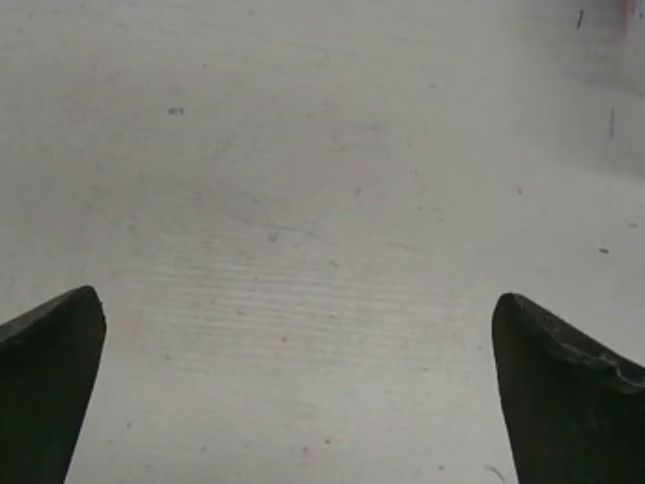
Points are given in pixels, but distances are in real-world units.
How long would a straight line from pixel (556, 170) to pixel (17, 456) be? 31.6 centimetres
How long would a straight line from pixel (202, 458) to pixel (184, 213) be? 11.1 centimetres
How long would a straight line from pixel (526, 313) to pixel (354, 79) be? 25.4 centimetres
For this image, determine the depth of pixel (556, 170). 37.1 centimetres
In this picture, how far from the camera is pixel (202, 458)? 32.5 centimetres
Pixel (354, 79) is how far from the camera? 36.8 centimetres
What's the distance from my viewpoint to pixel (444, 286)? 35.3 centimetres
